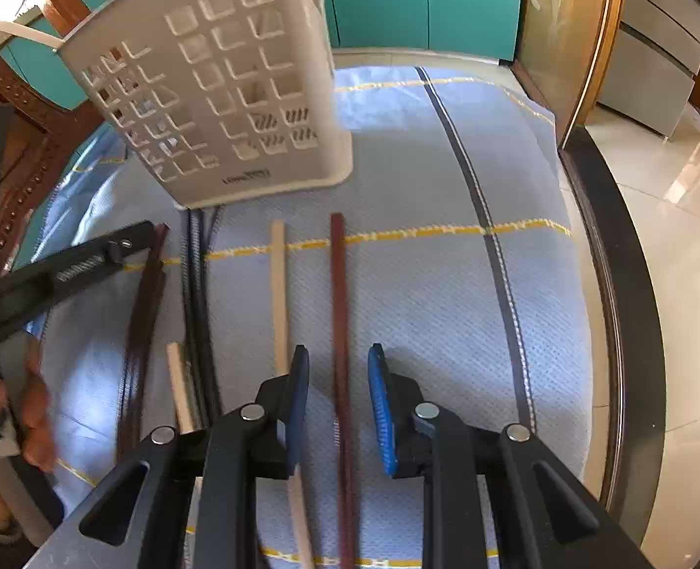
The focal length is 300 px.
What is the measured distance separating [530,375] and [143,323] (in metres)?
0.209

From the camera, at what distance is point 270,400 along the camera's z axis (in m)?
0.088

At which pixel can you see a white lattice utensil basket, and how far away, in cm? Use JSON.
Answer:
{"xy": [227, 92], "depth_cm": 11.6}

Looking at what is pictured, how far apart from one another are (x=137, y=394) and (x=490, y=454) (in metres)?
0.172

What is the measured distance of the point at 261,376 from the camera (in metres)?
0.130

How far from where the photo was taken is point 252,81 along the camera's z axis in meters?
0.114

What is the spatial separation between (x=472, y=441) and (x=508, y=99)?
0.257m

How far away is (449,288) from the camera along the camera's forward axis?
0.135 metres

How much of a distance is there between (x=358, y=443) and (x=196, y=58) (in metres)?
0.186

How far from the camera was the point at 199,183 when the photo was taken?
0.559 ft

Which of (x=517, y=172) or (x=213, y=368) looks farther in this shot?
(x=517, y=172)

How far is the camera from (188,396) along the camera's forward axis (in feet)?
0.418

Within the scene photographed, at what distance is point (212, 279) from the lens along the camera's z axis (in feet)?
0.518

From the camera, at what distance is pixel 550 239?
13.8 centimetres

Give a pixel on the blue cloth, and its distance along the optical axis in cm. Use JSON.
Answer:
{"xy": [444, 279], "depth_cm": 13.8}

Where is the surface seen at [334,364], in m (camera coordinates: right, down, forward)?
(-0.006, 0.035, 0.129)

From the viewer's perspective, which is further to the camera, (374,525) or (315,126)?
(315,126)

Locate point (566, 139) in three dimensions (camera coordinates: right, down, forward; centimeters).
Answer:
(72.7, -47.5, 72.4)

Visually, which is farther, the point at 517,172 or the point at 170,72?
the point at 517,172
